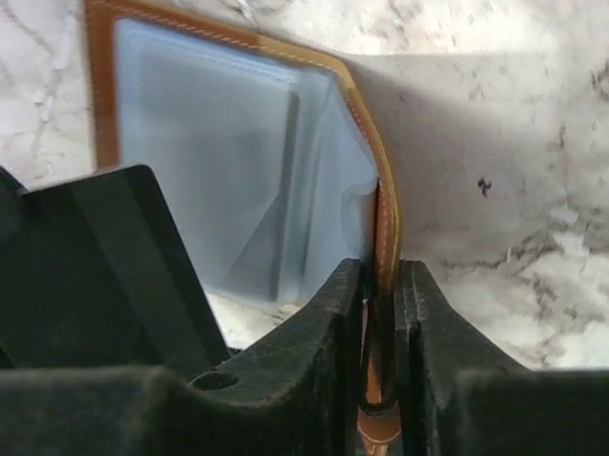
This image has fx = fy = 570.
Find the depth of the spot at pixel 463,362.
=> 3.1 inches
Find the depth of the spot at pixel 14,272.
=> 6.0 inches
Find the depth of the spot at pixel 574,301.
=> 6.7 inches
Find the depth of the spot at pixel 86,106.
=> 9.1 inches
